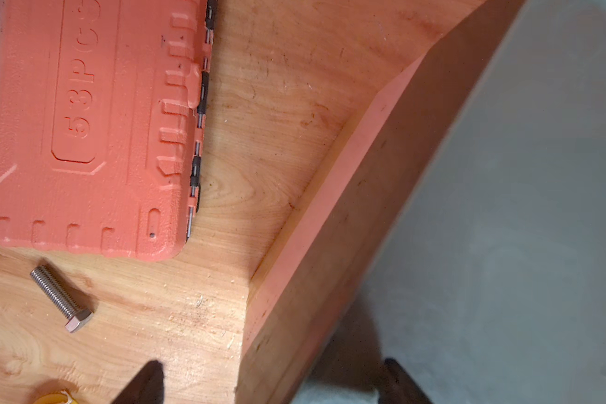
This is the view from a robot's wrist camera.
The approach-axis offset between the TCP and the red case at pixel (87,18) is 20.7 centimetres.
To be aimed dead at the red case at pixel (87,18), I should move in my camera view up.
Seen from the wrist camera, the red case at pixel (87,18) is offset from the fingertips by 13.8 centimetres left.
